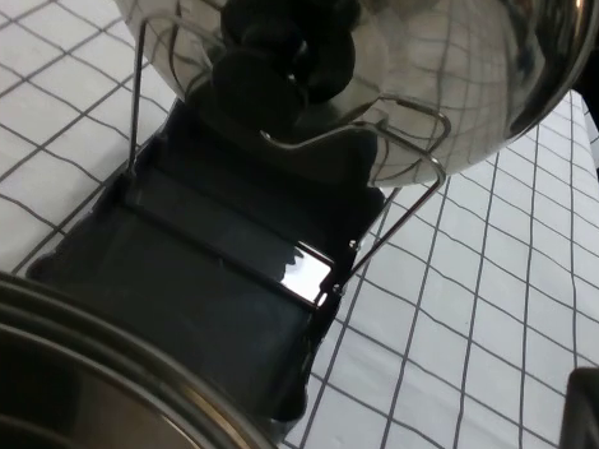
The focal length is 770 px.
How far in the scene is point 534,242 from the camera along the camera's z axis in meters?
0.638

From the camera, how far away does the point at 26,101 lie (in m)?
0.472

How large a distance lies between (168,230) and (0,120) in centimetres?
11.9

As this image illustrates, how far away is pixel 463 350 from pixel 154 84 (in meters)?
0.279

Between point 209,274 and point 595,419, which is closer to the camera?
point 595,419

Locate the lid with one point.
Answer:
[454, 41]

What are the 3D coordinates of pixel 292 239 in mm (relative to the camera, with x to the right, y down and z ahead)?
(-4, 9, 459)

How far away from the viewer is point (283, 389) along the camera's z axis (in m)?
0.383

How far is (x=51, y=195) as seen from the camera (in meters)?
0.426

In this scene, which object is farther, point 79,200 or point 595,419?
point 79,200

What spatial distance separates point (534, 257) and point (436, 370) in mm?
202

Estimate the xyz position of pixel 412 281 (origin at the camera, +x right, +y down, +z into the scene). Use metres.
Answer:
(0.076, 0.038, 0.517)

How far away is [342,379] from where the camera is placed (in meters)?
0.419

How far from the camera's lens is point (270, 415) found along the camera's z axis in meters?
0.369

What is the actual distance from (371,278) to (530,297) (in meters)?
0.149

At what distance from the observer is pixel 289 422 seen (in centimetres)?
37.3

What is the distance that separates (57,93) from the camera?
492mm
